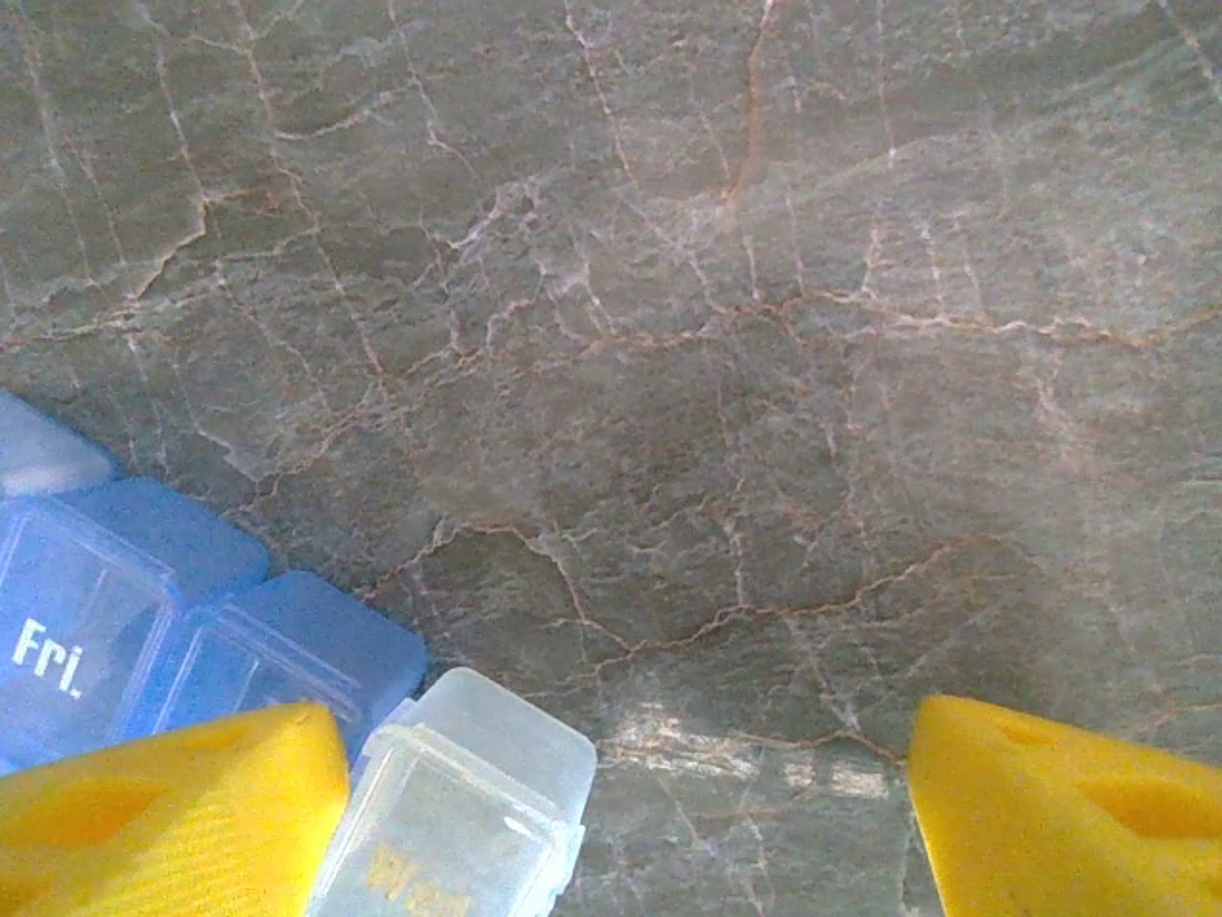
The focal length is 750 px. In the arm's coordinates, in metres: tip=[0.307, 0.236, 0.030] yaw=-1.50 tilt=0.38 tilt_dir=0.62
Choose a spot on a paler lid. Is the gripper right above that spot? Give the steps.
Paler lid: at (470, 803)
Going straight down, the gripper lands at: (642, 681)
Offset right in the picture ~ -0.018 m
Offset up in the picture ~ -0.007 m
Picture right, in the arm's axes = (cos(yaw), sin(yaw)) = (cos(-1.50), sin(-1.50)) = (0.071, -0.997)
Picture up, in the arm's axes = (-sin(yaw), cos(yaw)) = (0.997, 0.071)
Move = offset right * picture right + offset up * picture up = -0.018 * (0.071, -0.997) + (-0.007) * (0.997, 0.071) = (-0.008, 0.017) m
New position = tip + move = (0.307, 0.236) + (-0.008, 0.017) = (0.299, 0.253) m
Distance to move = sqrt((-0.008)**2 + 0.017**2) = 0.019 m
Lined up (within 0.02 m)? 0.019 < 0.02, so yes
